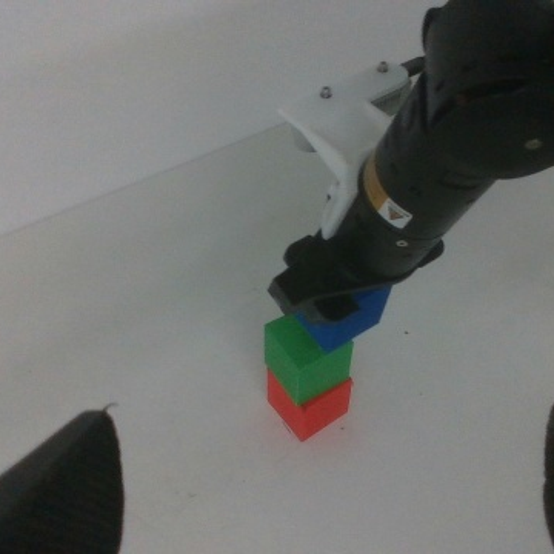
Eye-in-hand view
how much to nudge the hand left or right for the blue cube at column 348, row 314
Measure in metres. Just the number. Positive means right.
+0.02
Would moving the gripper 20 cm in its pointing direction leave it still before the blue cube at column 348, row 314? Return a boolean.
true
